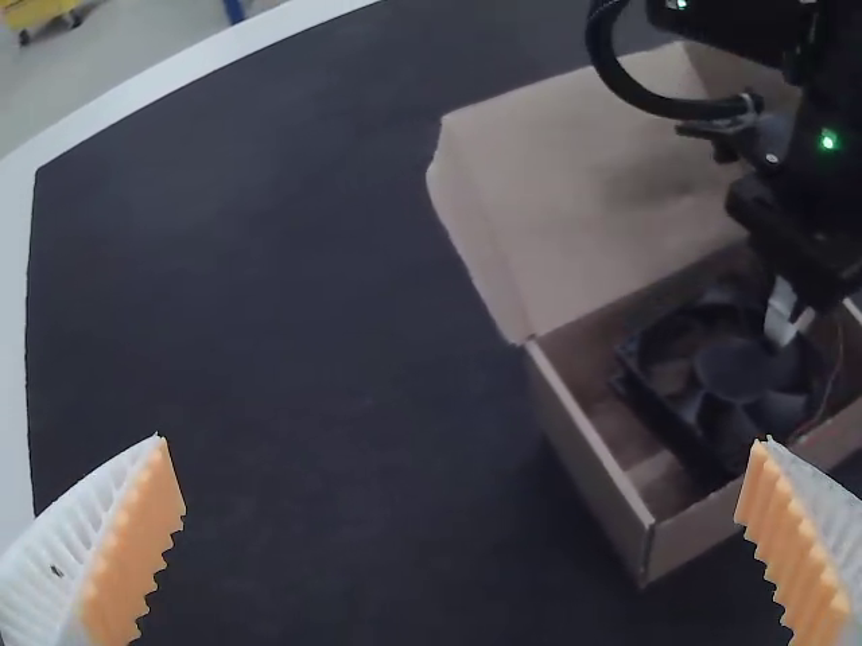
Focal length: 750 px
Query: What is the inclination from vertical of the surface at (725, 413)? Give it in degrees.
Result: 33°
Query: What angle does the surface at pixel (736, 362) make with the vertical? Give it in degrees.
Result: 81°
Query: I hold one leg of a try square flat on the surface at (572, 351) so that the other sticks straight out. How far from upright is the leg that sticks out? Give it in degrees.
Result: 90°
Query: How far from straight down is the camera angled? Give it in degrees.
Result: 41°
